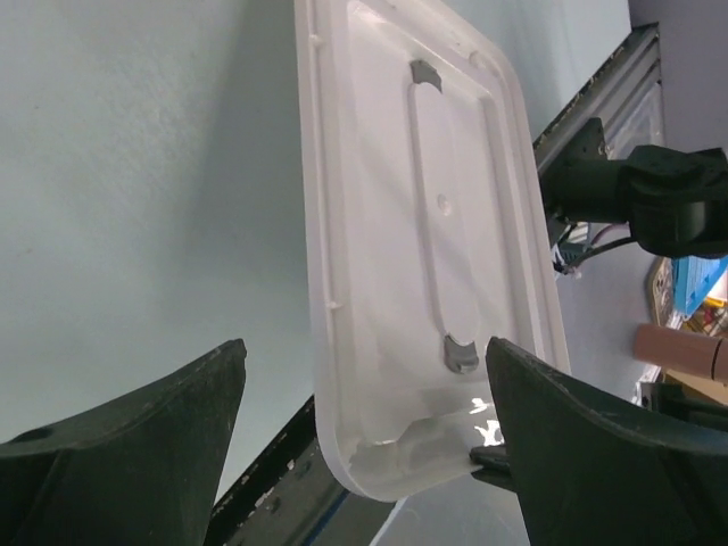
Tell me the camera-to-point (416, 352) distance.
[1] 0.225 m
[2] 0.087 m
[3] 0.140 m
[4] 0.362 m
1
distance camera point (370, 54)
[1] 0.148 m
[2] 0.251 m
2
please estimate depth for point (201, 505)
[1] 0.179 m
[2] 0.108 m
2
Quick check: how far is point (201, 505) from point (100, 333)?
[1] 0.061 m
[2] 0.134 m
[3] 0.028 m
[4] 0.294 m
2
